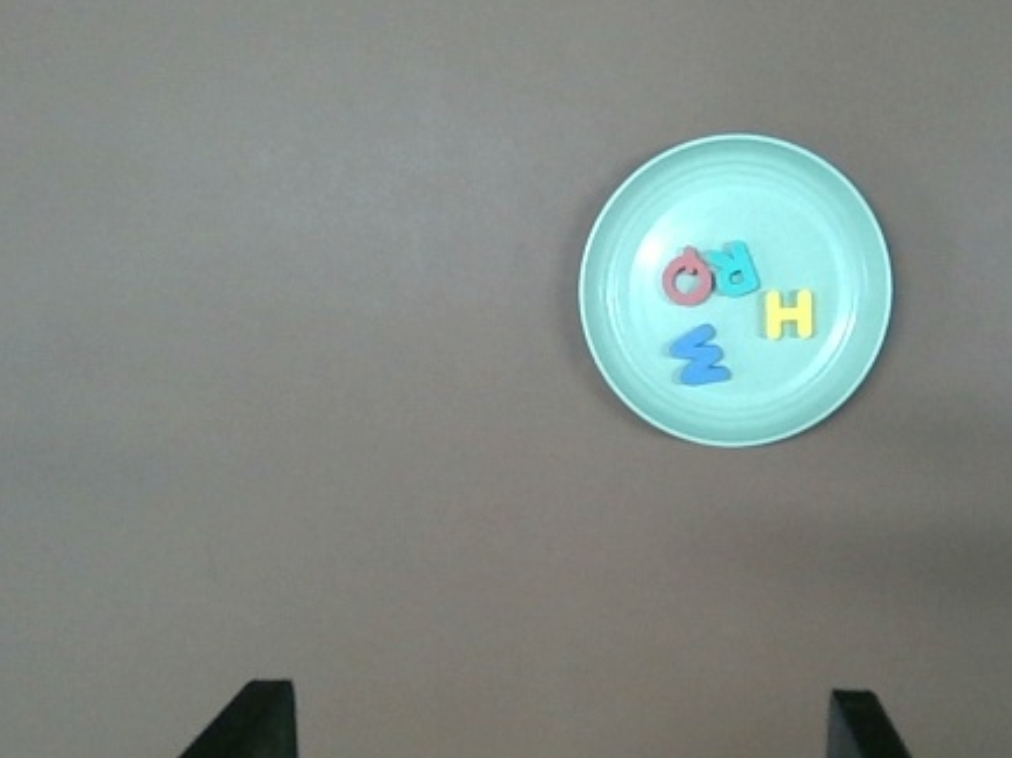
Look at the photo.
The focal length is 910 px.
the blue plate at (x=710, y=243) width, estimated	0.199 meters
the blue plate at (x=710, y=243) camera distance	0.600 meters
